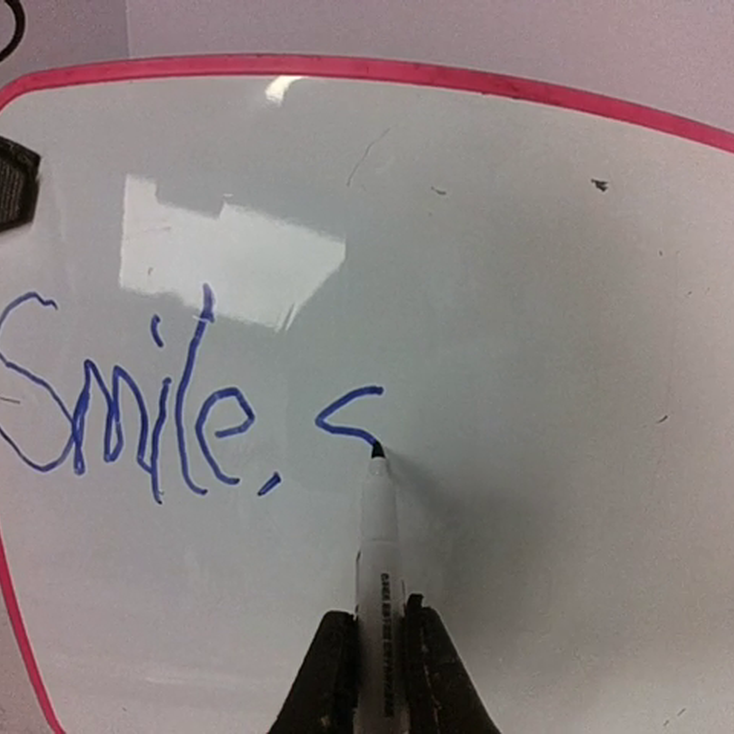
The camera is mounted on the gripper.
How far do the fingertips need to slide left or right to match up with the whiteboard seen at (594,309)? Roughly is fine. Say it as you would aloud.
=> right: two inches
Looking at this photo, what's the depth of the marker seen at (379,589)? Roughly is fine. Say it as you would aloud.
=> four inches
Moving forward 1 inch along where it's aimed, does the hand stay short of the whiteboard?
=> yes
